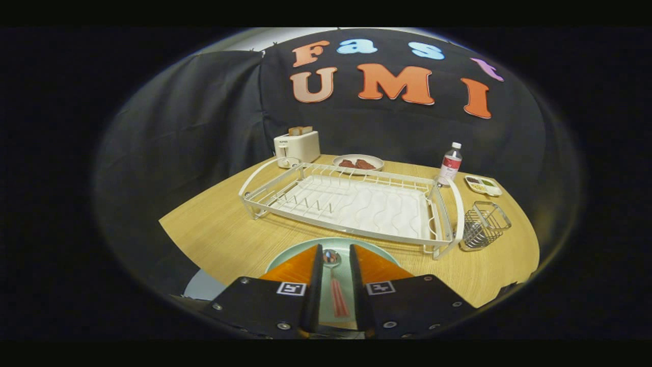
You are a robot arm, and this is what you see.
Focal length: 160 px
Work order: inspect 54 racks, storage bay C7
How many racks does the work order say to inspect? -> 54 racks
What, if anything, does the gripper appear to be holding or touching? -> It appears to be holding a pale green plate between its jaws.
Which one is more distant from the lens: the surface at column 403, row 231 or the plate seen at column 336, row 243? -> surface at column 403, row 231
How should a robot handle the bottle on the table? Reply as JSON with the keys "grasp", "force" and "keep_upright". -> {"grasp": "around the middle of the body", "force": "gentle", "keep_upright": true}
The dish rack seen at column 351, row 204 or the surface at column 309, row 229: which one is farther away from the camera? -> dish rack seen at column 351, row 204
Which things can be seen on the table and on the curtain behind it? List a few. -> Toaster, dish rack, plates, bottle, wire basket, colourful letters
